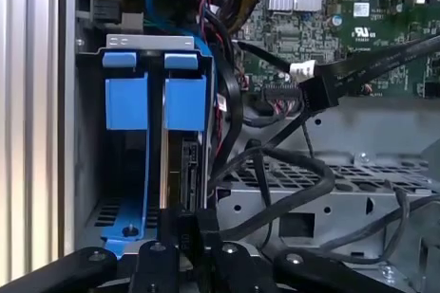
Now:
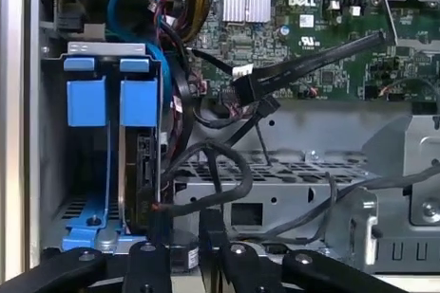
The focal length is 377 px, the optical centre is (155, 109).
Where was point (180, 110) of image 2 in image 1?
[223, 109]
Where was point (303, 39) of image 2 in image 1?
[357, 30]
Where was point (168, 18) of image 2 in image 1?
[212, 7]
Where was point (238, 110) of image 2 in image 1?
[282, 107]
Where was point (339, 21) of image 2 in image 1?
[399, 9]
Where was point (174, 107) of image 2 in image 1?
[217, 106]
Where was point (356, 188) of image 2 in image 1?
[431, 202]
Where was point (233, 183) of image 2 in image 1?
[283, 190]
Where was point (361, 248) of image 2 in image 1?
[439, 274]
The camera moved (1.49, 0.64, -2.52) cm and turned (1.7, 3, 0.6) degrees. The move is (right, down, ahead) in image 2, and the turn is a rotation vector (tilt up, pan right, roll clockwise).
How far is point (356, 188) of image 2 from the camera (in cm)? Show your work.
Same point in image 1: (431, 202)
Lens distortion: too large to triangulate
Depth by eye ~ 24.2 cm
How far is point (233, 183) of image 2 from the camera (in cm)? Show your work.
Same point in image 1: (283, 190)
Lens distortion: small
Without the rotation = (283, 190) rotated by (-1.7, -3, -0.6) degrees = (263, 199)
Shift in x = 263 - 233 = 30 px
Pixels from centre = 263 - 155 = 108 px
Depth = (focal length * move right - pixels from centre * move ahead) / shift = (377 * 1.49 - 108 * (-2.52)) / 30 = (561.73 - (-272.16)) / 30 = 833.89 / 30 = 27.8 cm
